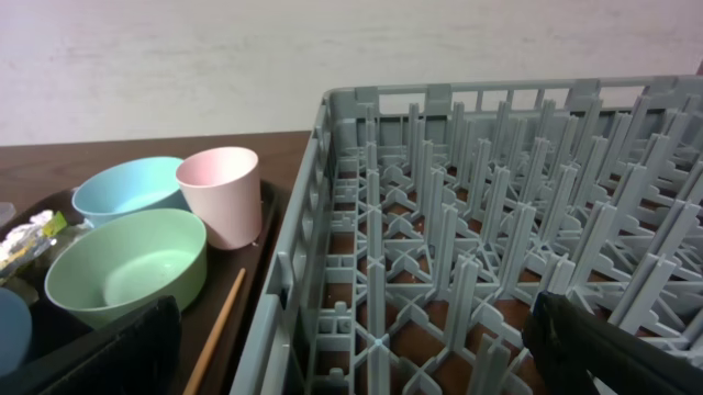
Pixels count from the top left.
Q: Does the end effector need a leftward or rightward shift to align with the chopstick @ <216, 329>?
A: left
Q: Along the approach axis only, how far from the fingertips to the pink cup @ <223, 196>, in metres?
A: ~0.208 m
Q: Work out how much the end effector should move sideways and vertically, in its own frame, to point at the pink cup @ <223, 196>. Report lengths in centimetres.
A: 10.9 cm to the left, 5.8 cm down
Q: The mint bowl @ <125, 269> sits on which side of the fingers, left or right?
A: left
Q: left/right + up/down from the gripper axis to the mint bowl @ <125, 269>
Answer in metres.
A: 0.209 m to the left, 0.128 m down
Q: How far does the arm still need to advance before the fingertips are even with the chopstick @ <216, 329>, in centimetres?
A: ~13.3 cm
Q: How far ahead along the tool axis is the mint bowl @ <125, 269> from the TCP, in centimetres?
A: ~19.8 cm
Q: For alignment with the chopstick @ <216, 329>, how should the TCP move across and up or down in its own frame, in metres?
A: 0.102 m to the left, 0.136 m down
